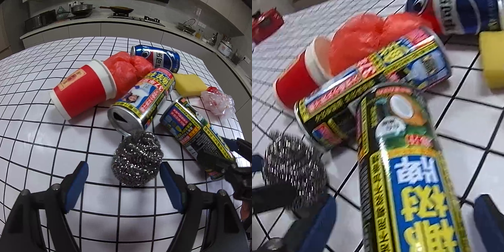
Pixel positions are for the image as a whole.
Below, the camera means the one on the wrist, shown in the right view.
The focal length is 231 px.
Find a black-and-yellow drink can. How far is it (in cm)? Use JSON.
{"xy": [409, 197], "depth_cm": 9.1}
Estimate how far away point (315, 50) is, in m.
0.207
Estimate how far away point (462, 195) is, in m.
0.136
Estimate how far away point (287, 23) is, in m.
0.714
